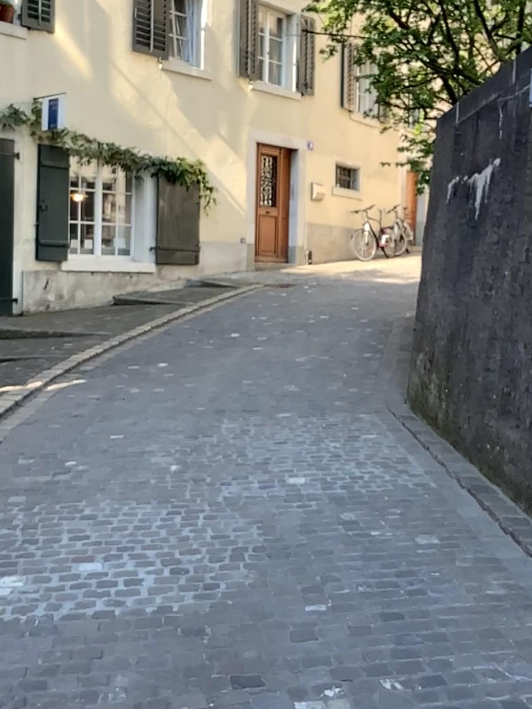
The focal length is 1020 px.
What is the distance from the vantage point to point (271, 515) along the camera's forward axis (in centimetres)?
476

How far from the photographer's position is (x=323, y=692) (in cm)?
300

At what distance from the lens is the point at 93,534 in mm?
4498

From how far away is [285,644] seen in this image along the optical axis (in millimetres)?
3345

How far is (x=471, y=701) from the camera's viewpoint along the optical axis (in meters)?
2.93

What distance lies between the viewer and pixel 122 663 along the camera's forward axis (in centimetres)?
322
